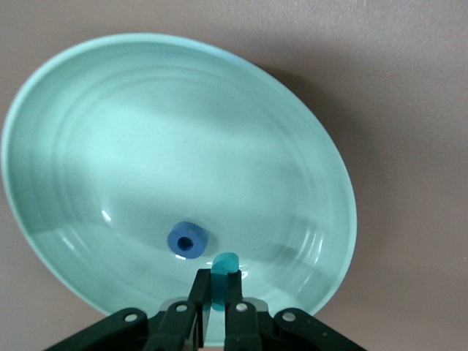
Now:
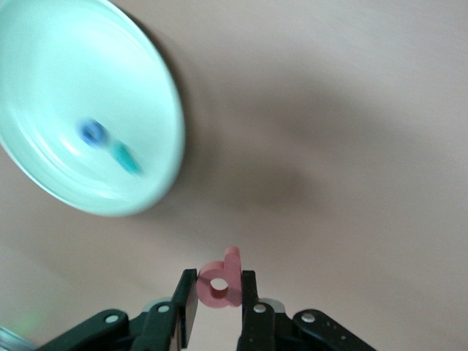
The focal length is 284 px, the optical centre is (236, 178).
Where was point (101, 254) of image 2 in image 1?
out of view
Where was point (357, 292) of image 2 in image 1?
out of view
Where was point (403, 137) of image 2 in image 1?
out of view
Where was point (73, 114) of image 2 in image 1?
[154, 219]
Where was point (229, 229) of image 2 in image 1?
[414, 323]
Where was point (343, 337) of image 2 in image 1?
on the gripper
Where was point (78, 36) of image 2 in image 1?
[148, 112]
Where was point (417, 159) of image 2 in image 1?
out of view
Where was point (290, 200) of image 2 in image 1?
out of view
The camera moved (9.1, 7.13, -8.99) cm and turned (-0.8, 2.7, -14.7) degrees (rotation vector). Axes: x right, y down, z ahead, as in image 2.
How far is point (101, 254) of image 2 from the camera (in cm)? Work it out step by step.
Match in image 1: out of view, so can't triangulate
Depth by eye ≈ 35.2 cm
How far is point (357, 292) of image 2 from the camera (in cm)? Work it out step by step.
Match in image 1: out of view, so can't triangulate
Depth by eye ≈ 28.4 cm
